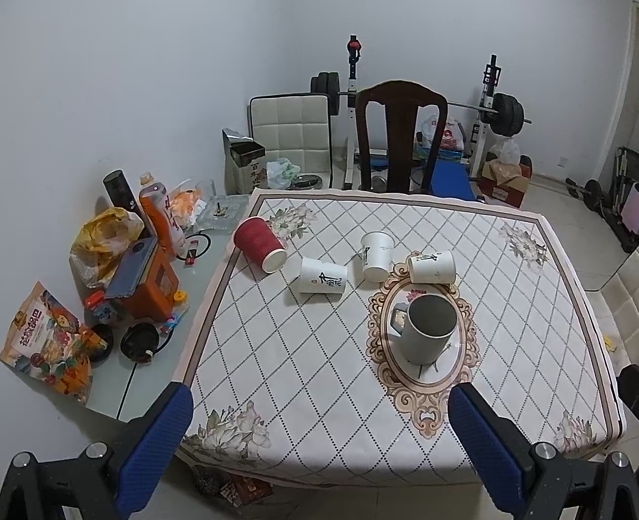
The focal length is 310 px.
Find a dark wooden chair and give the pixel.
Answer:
(400, 132)

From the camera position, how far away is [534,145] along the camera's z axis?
2162mm

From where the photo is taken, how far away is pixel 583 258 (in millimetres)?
1684

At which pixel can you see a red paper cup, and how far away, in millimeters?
[261,245], 640 millimeters

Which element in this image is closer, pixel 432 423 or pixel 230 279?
pixel 432 423

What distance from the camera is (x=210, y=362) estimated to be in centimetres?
51.7

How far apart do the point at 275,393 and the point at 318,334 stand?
13.4 centimetres

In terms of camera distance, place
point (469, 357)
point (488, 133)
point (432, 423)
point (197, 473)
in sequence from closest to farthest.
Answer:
point (432, 423) → point (469, 357) → point (197, 473) → point (488, 133)

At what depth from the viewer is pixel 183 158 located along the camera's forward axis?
0.92 m

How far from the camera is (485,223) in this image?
0.77 meters

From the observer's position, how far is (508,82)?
5.980 feet

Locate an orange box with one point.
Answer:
[149,287]

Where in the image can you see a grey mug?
[428,327]

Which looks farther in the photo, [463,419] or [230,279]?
[230,279]

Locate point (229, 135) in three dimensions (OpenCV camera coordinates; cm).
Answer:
(-38.2, -54.2, 122.3)

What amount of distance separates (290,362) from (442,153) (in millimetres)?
2006

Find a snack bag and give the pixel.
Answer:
(48, 340)

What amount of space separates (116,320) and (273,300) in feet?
1.20

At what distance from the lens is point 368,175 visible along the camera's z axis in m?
1.45

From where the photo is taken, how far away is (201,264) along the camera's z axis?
0.70 meters

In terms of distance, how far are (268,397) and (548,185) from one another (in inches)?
123.15

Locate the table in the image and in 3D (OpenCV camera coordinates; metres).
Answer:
(296,380), at (-0.038, 0.200, 0.489)

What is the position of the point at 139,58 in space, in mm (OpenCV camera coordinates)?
(-467, -549, 592)
